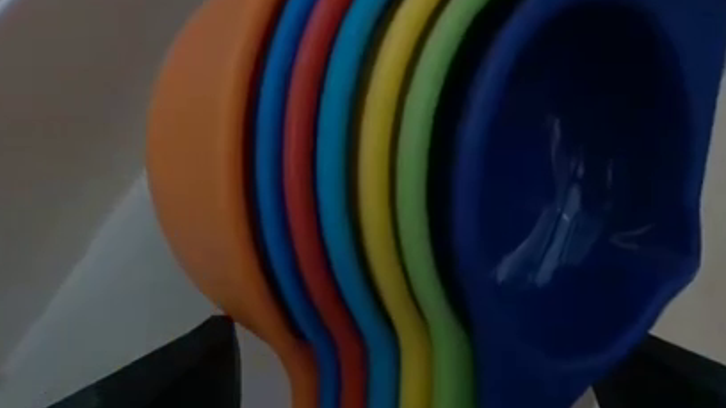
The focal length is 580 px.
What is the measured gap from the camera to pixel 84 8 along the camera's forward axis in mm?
165

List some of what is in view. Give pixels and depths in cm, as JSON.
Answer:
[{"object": "nested measuring cups", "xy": [426, 191], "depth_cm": 6.6}]

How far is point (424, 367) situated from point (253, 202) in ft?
0.099

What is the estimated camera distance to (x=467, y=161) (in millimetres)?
63

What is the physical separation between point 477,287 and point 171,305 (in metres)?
0.104

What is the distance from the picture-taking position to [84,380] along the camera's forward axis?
0.137 meters

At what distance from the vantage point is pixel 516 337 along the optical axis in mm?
68

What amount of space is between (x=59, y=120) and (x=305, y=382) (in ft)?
0.382

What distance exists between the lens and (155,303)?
0.146 m

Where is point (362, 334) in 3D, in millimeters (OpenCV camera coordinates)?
(0, 17, 75)

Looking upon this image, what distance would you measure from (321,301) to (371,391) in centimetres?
1.5

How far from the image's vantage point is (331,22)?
2.73 inches

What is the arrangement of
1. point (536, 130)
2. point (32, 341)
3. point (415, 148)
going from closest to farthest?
1. point (415, 148)
2. point (536, 130)
3. point (32, 341)

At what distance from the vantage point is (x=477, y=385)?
7.0cm

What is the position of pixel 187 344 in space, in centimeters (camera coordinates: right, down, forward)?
(-2.8, 2.2, 9.0)

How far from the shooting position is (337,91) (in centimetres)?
6.8

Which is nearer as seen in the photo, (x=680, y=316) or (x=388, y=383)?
(x=388, y=383)

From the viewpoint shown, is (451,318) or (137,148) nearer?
(451,318)
